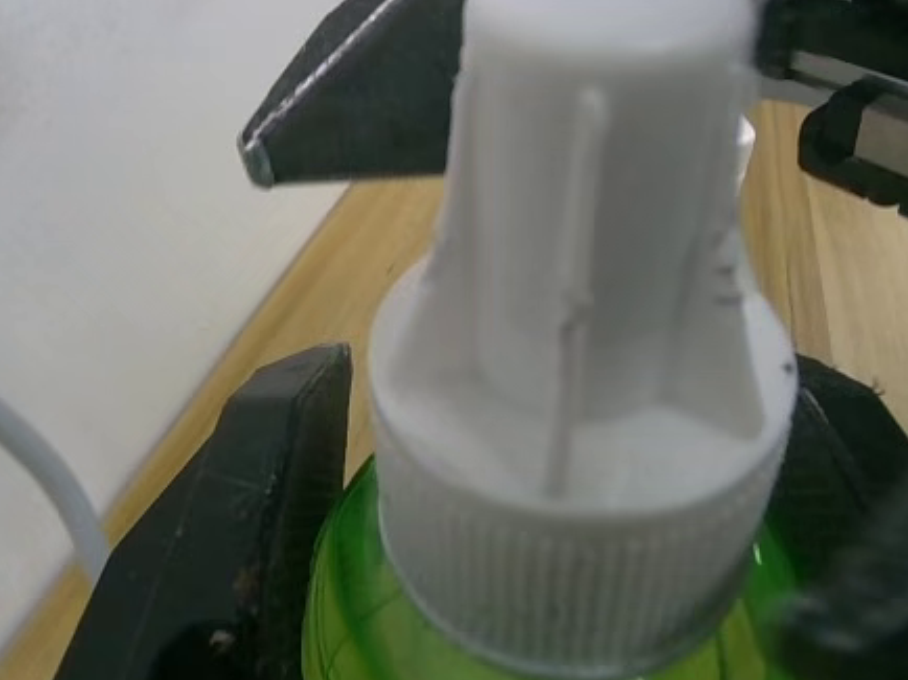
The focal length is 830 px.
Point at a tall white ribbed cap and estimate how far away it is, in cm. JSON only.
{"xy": [649, 348], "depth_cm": 5.6}
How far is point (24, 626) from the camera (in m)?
0.236
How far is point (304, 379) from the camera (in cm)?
8.0
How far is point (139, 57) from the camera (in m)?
0.246
